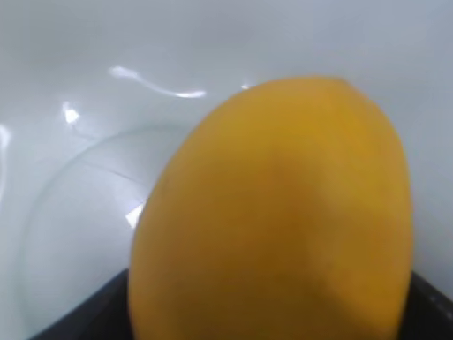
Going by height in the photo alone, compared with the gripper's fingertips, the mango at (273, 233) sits higher.
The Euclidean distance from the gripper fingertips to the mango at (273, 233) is 42 mm.
